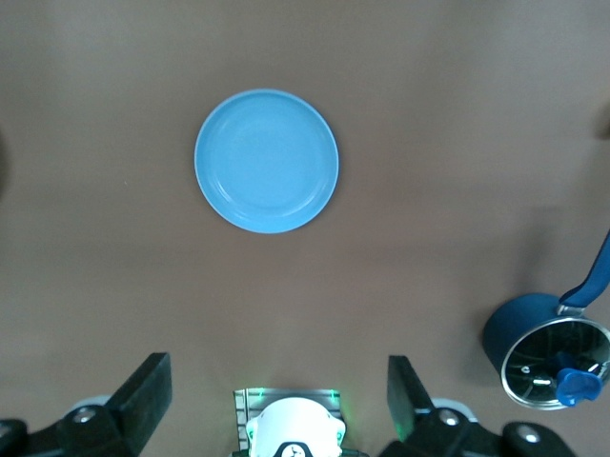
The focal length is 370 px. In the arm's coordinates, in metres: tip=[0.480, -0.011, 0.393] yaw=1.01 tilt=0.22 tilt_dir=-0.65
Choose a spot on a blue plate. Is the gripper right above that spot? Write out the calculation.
Blue plate: pixel (265, 148)
Going straight down, the gripper lands at: (301, 181)
Gap right in the picture ≈ -0.051 m
Gap up in the picture ≈ 0.049 m
Picture right, in the arm's axes = (cos(yaw), sin(yaw)) = (cos(1.01), sin(1.01)) = (0.532, 0.847)
Picture up, in the arm's axes = (-sin(yaw), cos(yaw)) = (-0.847, 0.532)
Move = gap right × picture right + gap up × picture up = -0.051 × (0.532, 0.847) + 0.049 × (-0.847, 0.532) = (-0.069, -0.017) m
Goal = tip + move = (0.480, -0.011) + (-0.069, -0.017) = (0.411, -0.028) m
Distance to move = √((-0.069)² + (-0.017)²) = 0.071 m
Lined up (within 0.02 m)? 0.071 ≥ 0.02, so no
